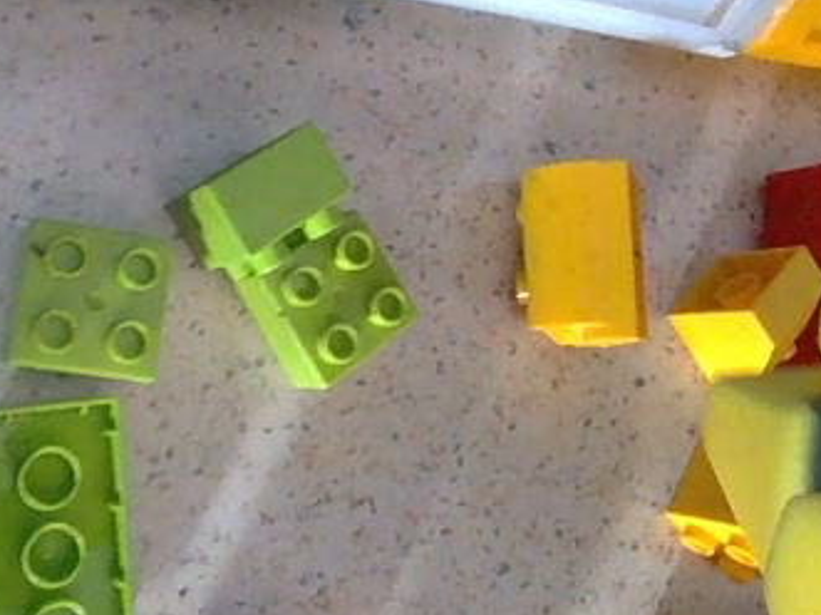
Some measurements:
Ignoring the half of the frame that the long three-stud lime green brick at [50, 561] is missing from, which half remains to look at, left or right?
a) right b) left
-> b) left
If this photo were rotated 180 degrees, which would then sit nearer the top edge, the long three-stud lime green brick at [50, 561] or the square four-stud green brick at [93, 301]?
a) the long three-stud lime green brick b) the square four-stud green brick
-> a) the long three-stud lime green brick
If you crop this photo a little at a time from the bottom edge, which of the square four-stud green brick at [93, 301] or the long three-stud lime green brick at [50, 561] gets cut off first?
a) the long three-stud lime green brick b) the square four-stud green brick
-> a) the long three-stud lime green brick
